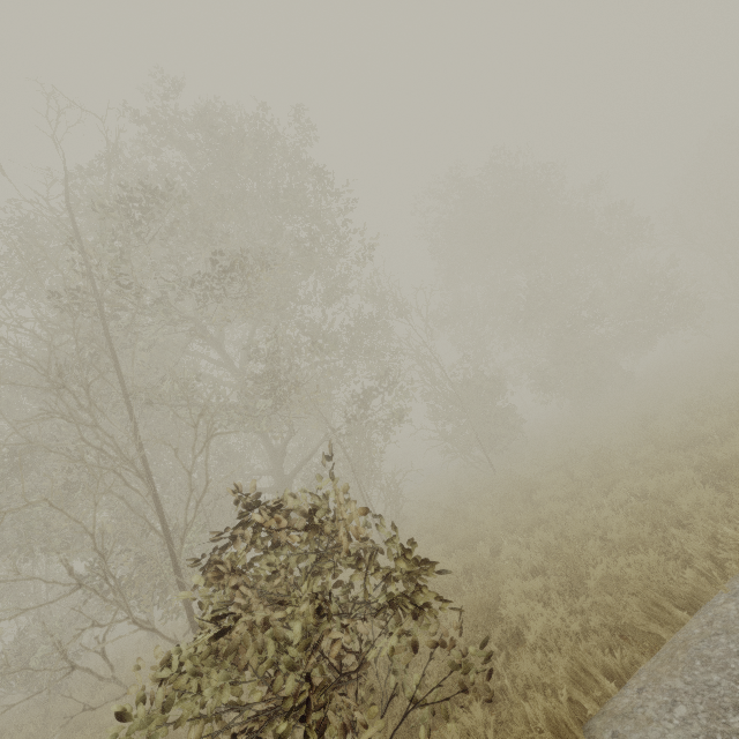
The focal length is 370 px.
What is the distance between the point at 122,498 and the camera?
7.38 m

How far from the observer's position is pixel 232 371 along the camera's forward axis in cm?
1488

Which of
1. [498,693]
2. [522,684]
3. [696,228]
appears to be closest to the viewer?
[522,684]

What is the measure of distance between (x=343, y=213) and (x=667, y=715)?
1395cm

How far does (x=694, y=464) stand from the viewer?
7625 millimetres

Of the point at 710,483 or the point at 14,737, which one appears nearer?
the point at 710,483

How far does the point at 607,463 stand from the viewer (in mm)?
10180

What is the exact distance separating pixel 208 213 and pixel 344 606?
13.3 m

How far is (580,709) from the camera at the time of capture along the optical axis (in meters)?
3.39

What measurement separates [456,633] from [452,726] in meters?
1.96

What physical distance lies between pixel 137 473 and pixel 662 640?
27.4 feet

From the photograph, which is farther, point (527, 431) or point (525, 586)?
point (527, 431)

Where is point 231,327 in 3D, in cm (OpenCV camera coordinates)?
(-751, -229, 2011)

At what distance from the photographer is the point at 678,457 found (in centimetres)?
821

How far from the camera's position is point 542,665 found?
3.94 m

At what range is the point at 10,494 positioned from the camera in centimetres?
1060

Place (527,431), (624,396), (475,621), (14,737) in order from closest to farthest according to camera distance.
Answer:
1. (475,621)
2. (14,737)
3. (624,396)
4. (527,431)

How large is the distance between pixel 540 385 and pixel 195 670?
826 inches

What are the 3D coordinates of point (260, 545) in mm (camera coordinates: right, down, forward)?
(-1287, 2078, 4359)

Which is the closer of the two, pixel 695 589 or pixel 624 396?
pixel 695 589

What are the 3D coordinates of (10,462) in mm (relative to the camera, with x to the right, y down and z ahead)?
(-10082, 2614, 10391)

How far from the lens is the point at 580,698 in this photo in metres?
3.32
